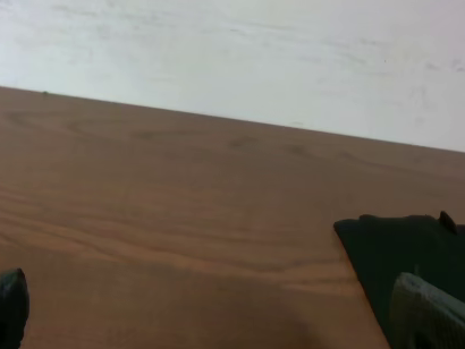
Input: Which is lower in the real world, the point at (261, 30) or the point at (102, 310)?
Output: point at (102, 310)
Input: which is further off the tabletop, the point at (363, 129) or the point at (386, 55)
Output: point at (386, 55)
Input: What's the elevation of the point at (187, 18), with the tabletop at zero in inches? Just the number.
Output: 5.8
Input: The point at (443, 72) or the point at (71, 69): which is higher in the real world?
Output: point at (443, 72)
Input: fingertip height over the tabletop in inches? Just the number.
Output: 6.6
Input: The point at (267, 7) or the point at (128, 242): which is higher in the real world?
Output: point at (267, 7)
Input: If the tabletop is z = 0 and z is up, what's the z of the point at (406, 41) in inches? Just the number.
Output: 6.3
